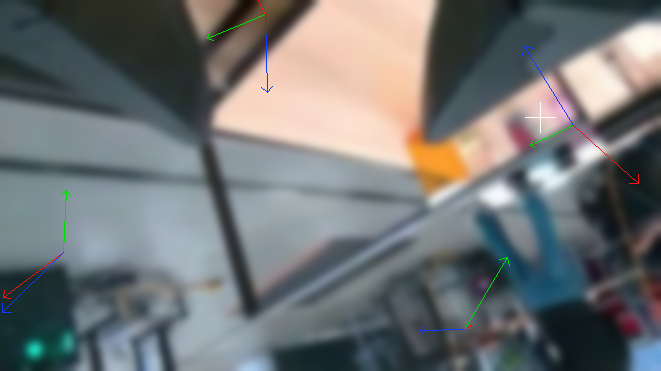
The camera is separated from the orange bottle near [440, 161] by 47.9 cm.
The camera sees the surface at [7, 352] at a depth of 210.0 cm.
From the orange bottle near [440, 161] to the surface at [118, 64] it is 42.5 cm.
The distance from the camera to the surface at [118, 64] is 7.5 cm.
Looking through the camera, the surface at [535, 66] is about 6.9 cm away.
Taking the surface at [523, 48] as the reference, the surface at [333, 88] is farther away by 30.3 cm.
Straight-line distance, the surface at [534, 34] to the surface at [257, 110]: 31.4 cm.
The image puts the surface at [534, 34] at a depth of 6.1 cm.
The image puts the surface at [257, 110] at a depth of 36.4 cm.
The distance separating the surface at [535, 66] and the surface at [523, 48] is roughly 0.6 cm.
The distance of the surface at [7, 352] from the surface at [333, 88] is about 227.8 cm.
